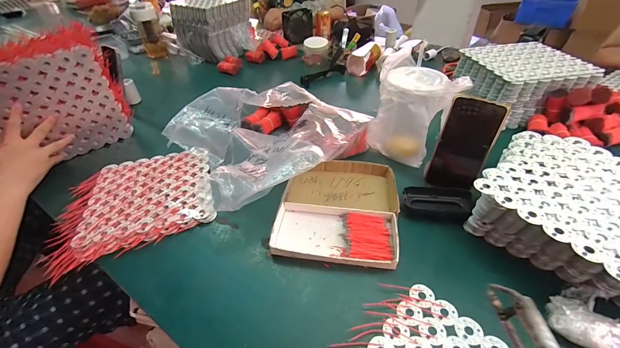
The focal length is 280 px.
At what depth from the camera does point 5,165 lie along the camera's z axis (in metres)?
0.523

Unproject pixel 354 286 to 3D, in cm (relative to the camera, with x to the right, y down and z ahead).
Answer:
(6.1, 15.4, 39.1)

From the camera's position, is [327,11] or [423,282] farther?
[327,11]

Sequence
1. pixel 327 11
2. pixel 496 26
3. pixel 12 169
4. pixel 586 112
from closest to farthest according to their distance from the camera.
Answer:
1. pixel 12 169
2. pixel 586 112
3. pixel 327 11
4. pixel 496 26

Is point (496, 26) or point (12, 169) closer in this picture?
point (12, 169)

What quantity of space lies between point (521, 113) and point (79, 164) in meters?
1.001

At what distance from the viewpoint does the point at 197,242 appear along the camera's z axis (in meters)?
0.462

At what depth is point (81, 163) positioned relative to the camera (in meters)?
0.647

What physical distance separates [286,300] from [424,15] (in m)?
1.999

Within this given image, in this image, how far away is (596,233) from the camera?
13.08 inches

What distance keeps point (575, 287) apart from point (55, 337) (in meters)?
0.909

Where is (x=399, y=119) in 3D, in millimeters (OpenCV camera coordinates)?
(163, -101, 521)

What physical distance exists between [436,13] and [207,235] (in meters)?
1.941

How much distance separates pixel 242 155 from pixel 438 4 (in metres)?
1.791

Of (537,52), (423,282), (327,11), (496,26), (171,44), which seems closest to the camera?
(423,282)

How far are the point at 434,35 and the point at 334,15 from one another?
3.322 feet

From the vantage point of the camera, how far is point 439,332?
34.4cm

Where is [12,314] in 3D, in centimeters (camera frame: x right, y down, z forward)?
(-61.1, 28.9, 58.3)

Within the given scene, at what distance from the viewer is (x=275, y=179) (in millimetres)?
460

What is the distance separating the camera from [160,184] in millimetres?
544

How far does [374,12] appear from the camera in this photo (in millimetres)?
2323

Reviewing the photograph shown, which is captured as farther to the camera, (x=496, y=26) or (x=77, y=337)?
(x=496, y=26)

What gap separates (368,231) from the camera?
0.443 metres
